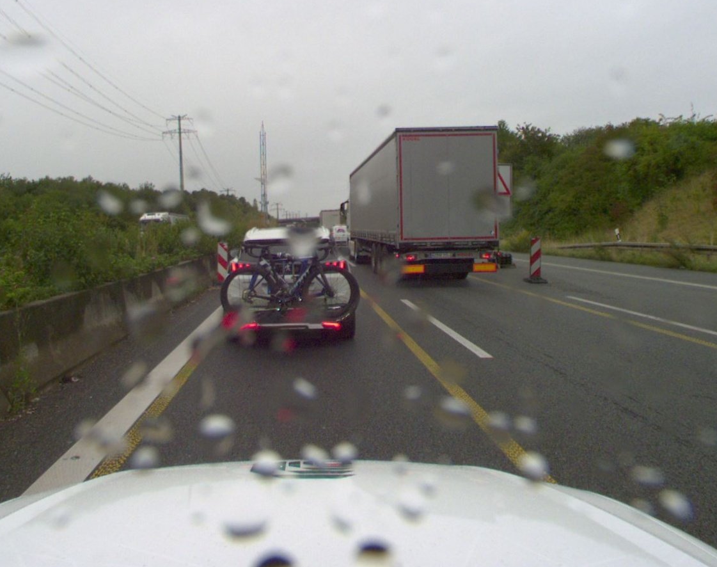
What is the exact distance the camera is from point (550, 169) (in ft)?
155

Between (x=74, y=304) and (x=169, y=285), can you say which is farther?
(x=169, y=285)

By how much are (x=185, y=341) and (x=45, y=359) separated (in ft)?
8.45

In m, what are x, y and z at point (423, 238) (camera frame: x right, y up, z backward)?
(1.47, 1.13, -15.36)

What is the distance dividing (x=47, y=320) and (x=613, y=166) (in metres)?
38.4

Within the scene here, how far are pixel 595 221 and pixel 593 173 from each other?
4.23 metres

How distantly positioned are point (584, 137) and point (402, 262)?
4170 centimetres

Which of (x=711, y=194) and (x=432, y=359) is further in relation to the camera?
(x=711, y=194)

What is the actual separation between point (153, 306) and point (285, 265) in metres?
3.88

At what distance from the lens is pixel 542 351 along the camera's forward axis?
7.83 metres

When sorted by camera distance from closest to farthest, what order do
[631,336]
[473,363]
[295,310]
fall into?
1. [473,363]
2. [295,310]
3. [631,336]

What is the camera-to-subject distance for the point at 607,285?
15.9m

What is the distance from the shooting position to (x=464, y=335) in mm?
9078

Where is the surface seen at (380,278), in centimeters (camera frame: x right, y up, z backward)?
(54, 19, -1872)

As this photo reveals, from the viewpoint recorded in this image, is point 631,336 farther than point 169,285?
No

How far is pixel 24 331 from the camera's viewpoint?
5.68m

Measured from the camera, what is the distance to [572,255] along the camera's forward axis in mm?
30084

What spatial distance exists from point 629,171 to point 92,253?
117ft

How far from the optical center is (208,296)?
1409 centimetres

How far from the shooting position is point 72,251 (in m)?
7.56

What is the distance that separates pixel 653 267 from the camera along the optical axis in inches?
863

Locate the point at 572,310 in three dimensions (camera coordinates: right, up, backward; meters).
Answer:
(3.70, -0.41, -11.57)

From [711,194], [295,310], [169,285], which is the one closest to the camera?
[295,310]
